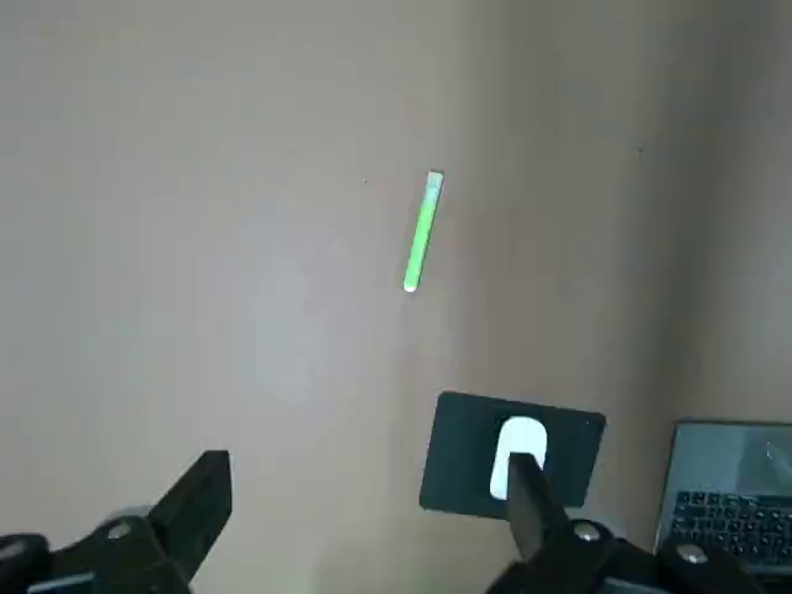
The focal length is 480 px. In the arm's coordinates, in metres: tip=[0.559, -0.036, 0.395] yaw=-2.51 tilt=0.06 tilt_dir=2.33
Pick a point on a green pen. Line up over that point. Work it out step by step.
Green pen: pixel (427, 210)
Spot straight below the gripper: (394, 282)
Offset right in the image ≈ 0.038 m
Offset up in the image ≈ 0.080 m
Image right, in the arm's axes = (cos(yaw), sin(yaw)) = (cos(-2.51), sin(-2.51)) = (-0.807, -0.590)
Image up, in the arm's axes = (-sin(yaw), cos(yaw)) = (0.590, -0.807)
Move = offset right × image right + offset up × image up = 0.038 × (-0.807, -0.590) + 0.080 × (0.590, -0.807) = (0.017, -0.087) m
Target = tip + move = (0.559, -0.036) + (0.017, -0.087) = (0.576, -0.123) m
Length of the move = √(0.017² + (-0.087)²) = 0.089 m
Lined up already (within 0.02 m)? 0.089 ≥ 0.02, so no
